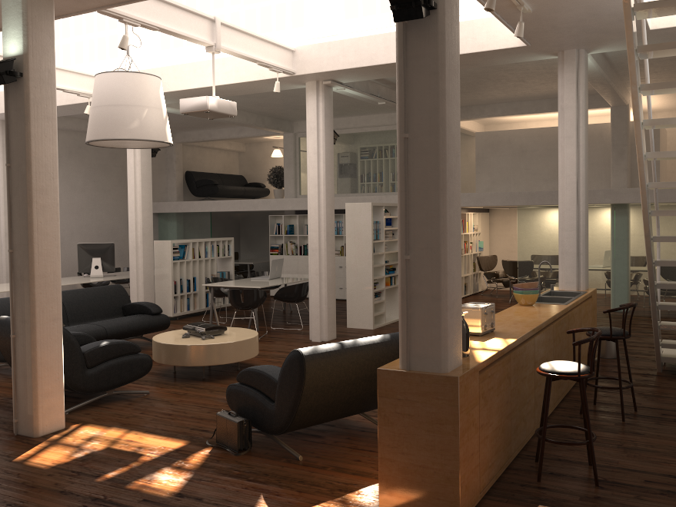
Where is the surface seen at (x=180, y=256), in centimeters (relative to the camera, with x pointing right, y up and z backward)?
(-380, -8, -1659)

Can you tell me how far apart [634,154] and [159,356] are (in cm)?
1250

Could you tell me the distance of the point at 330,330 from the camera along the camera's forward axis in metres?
13.3

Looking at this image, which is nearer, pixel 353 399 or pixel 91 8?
pixel 353 399

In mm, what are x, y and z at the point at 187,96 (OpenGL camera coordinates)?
(-3185, 3327, -14448)

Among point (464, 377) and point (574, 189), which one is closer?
point (464, 377)

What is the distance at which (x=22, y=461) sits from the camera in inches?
272

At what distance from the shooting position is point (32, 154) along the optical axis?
7.51 meters

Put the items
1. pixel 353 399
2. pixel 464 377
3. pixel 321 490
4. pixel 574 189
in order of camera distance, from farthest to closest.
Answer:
pixel 574 189, pixel 353 399, pixel 321 490, pixel 464 377

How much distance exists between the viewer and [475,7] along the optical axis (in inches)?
462

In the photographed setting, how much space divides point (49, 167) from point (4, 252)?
11.4 m

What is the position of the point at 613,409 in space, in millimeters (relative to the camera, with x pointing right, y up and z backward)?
(3352, -1905, -8253)

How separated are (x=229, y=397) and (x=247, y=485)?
1480 millimetres

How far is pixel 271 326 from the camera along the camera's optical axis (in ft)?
48.7

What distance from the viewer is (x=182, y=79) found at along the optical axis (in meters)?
13.6

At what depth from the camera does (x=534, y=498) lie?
5733 millimetres

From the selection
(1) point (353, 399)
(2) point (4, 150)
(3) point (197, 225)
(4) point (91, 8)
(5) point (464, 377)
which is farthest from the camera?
(3) point (197, 225)

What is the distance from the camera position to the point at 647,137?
1645cm

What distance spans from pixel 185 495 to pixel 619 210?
43.0ft

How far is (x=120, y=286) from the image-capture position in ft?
44.8

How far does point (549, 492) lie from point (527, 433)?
1249 mm

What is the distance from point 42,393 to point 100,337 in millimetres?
4074

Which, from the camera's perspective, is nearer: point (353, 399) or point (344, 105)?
point (353, 399)
